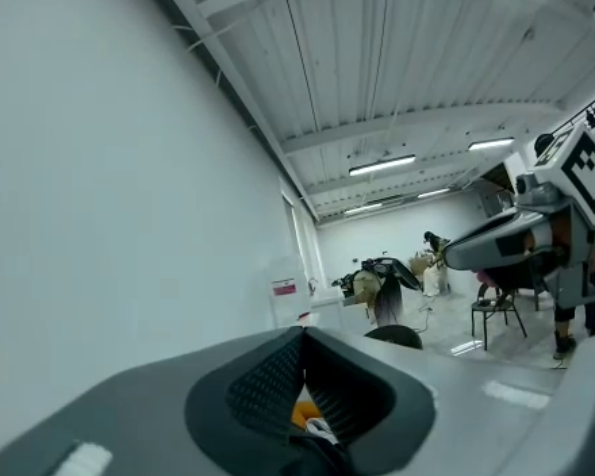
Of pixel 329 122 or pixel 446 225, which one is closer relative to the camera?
pixel 329 122

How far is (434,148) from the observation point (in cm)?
349.3

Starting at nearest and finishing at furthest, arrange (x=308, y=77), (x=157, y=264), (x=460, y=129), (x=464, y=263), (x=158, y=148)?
1. (x=464, y=263)
2. (x=157, y=264)
3. (x=158, y=148)
4. (x=308, y=77)
5. (x=460, y=129)

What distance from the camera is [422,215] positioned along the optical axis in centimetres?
521.0

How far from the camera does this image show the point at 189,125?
3.220 feet

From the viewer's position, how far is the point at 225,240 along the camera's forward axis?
1.125 m

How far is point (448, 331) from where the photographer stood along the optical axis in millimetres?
2240

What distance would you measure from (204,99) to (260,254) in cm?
120.9

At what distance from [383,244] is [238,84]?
5083 mm

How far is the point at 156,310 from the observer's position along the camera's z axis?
22.64 inches

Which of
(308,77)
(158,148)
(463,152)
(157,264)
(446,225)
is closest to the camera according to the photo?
(157,264)

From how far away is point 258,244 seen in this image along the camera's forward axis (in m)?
1.596

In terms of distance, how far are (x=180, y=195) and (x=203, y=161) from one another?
0.341 meters

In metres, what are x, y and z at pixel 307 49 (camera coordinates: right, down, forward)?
(0.065, -1.619, 1.360)

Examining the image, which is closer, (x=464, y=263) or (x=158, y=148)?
(x=464, y=263)

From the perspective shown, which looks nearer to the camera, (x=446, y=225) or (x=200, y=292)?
(x=200, y=292)

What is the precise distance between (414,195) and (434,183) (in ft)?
2.424

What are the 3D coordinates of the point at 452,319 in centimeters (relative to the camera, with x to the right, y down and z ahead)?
(233.1, 127.2, 251.2)

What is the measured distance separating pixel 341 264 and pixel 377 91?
429.5 cm

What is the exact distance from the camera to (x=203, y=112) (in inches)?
44.97

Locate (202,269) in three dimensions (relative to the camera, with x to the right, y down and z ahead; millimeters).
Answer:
(-425, 143, 866)

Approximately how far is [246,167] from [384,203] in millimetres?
4434

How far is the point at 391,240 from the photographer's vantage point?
17.481ft
